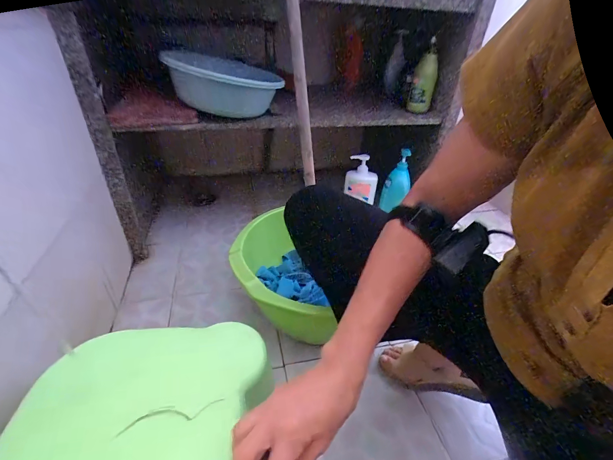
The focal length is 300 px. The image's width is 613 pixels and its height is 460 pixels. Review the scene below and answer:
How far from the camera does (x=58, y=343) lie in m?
0.524

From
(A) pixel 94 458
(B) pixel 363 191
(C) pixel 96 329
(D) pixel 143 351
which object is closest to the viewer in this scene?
(A) pixel 94 458

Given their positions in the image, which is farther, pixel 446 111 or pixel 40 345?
pixel 446 111

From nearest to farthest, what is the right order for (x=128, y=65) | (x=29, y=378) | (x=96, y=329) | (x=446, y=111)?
(x=29, y=378)
(x=128, y=65)
(x=96, y=329)
(x=446, y=111)

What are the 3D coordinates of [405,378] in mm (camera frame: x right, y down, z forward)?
(197, 295, 600)

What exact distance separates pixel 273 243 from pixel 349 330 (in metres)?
0.495

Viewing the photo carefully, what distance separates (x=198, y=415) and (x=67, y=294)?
0.437 metres

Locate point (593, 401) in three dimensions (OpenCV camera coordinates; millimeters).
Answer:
(292, 174, 307)

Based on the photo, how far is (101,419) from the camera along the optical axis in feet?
1.043

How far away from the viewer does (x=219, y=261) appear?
2.988 ft

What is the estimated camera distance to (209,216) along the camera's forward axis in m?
0.987

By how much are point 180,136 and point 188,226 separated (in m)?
0.326

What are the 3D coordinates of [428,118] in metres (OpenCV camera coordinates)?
(0.339, -0.308, 0.836)

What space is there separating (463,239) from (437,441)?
1.380ft

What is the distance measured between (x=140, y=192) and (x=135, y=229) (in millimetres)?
102

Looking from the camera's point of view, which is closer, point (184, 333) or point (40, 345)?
point (184, 333)

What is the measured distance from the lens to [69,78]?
1.950ft

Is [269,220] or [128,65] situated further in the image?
[269,220]

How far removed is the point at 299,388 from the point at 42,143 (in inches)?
26.81

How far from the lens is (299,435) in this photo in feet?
0.863

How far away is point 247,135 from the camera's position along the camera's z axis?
2.521 feet

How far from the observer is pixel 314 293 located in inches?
25.14

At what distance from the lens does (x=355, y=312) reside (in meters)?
0.334
